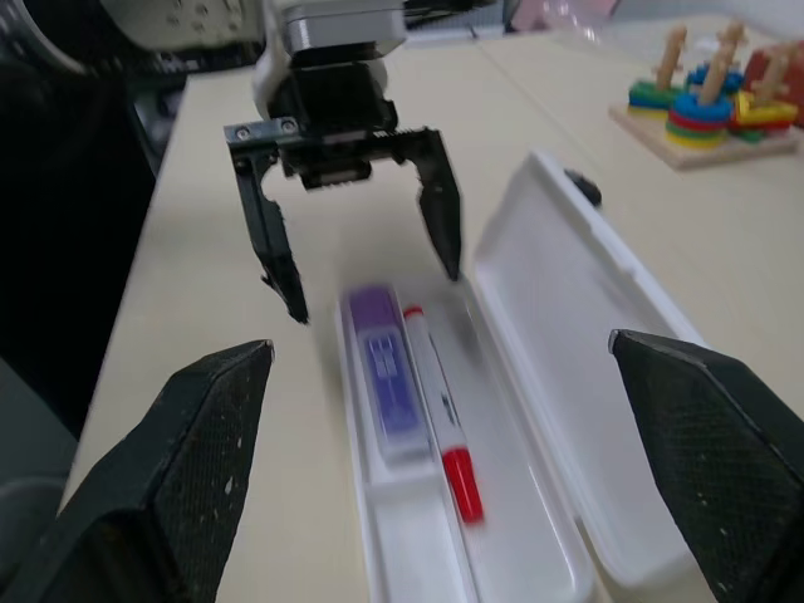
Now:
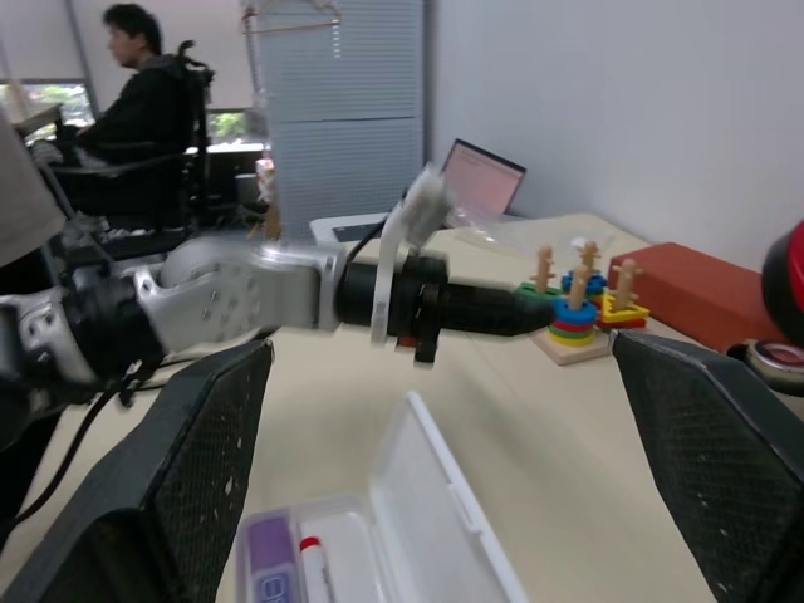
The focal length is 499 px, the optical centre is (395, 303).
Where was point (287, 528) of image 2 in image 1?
[389, 297]
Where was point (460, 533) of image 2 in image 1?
[600, 281]
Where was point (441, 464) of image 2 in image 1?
[579, 213]
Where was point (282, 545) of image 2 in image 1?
[385, 312]
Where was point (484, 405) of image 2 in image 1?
hidden
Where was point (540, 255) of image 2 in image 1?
[671, 39]
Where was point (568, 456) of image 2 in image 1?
[686, 254]
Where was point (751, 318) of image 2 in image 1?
out of view
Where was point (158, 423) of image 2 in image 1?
on the gripper
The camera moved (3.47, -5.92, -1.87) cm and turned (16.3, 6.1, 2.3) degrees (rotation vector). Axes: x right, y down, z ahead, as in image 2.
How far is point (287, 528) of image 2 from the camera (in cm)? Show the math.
In image 1: (389, 297)
Lens distortion: small
With the camera's turn undone = (389, 297) rotated by (-16.3, -6.1, -2.3) degrees = (337, 444)
Parallax in y = 444 - 528 = -84 px
Pixels from centre = 444 - 303 = 141 px
Depth = (focal length * move down - pixels from centre * move ahead) / parallax = (499 * (-5.92) - 141 * (-1.87)) / (-84) = (-2954.08 - (-263.67)) / (-84) = -2690.41 / (-84) = 32.0 cm
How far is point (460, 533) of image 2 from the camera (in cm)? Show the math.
In image 1: (600, 281)
Lens distortion: small
With the camera's turn undone = (600, 281) rotated by (-16.3, -6.1, -2.3) degrees = (546, 416)
Parallax in y = 416 - 533 = -117 px
Pixels from centre = 416 - 303 = 113 px
Depth = (focal length * move down - pixels from centre * move ahead) / parallax = (499 * (-5.92) - 113 * (-1.87)) / (-117) = (-2954.08 - (-211.31)) / (-117) = -2742.77 / (-117) = 23.4 cm
